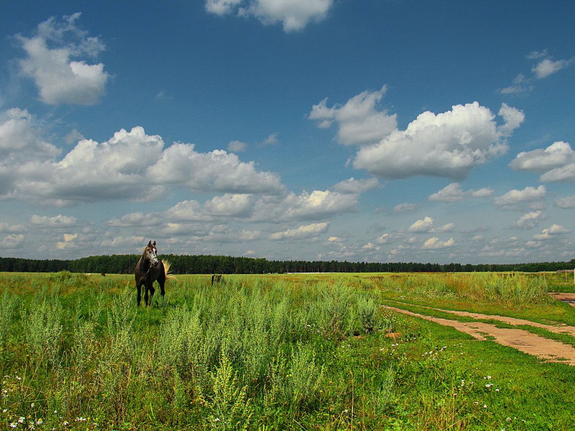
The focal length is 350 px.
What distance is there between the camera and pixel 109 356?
5.41 m

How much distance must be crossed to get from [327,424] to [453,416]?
1492mm

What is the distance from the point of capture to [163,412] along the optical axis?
4.25m

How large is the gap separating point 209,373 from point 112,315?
5811mm

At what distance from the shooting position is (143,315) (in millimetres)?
10714

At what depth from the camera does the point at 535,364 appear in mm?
6642

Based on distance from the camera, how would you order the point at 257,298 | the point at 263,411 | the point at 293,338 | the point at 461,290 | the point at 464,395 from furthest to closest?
1. the point at 461,290
2. the point at 257,298
3. the point at 293,338
4. the point at 464,395
5. the point at 263,411

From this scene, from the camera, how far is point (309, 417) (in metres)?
4.32

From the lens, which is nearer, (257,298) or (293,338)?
(293,338)

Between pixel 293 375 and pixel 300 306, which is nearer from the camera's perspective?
pixel 293 375

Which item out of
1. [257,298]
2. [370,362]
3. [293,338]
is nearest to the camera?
[370,362]

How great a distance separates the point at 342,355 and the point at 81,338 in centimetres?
477

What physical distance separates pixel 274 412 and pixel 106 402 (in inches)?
86.4

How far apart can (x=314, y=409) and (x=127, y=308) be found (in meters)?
7.37

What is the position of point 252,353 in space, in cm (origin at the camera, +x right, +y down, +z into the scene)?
(-55, 217, 552)

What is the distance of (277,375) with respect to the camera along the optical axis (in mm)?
5397

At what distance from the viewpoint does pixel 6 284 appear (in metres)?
21.5

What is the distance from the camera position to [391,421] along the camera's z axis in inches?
164

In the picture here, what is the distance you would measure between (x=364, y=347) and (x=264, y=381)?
10.3ft

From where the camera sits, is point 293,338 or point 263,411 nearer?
point 263,411

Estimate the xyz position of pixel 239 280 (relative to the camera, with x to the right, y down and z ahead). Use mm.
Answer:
(-3862, 5266, 28230)

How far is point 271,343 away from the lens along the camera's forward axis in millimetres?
6966

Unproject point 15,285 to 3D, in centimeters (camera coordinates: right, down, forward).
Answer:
(-1603, 417, 2058)
